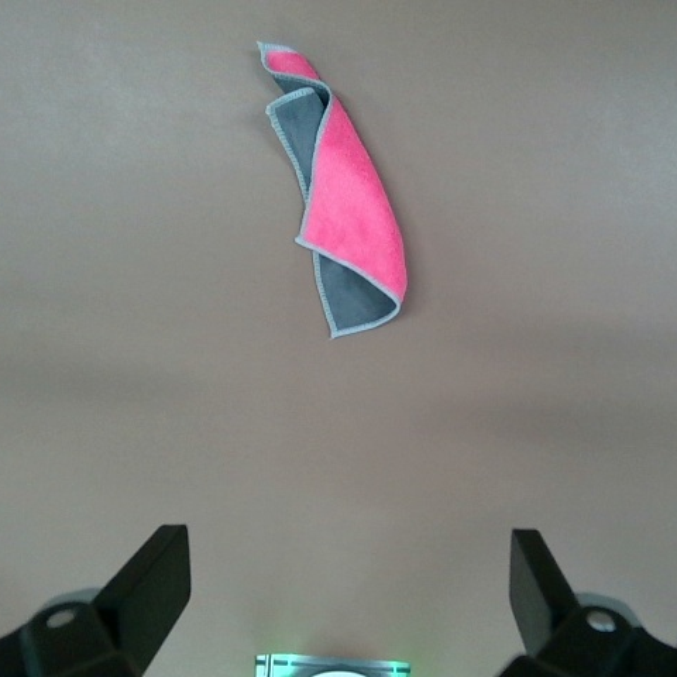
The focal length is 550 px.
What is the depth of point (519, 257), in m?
0.55
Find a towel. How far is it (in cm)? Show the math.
Pixel: (349, 229)
Endpoints: (277, 46), (380, 323)
Span in pixels = sqrt((380 - 277)^2 + (323 - 46)^2) = 296 px
Real span: about 27.5 cm
Distance from the camera = focal length * real span / span in pixels = 550 * 27.5 / 296 = 51.1 cm
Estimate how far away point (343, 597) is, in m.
0.65
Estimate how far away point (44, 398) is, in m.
0.58
